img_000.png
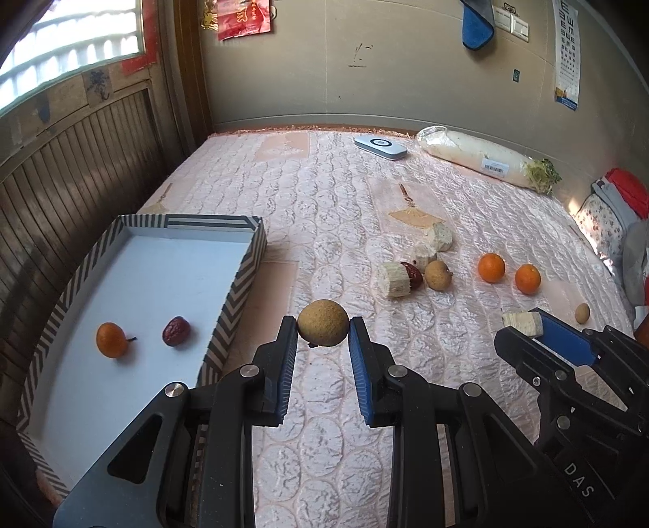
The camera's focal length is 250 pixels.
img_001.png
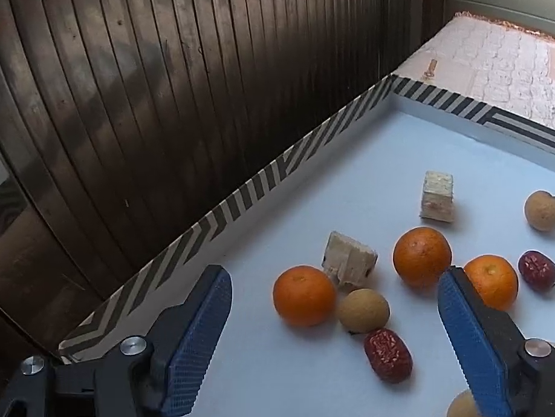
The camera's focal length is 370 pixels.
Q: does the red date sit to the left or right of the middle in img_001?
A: Right.
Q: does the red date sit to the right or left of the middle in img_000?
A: Left.
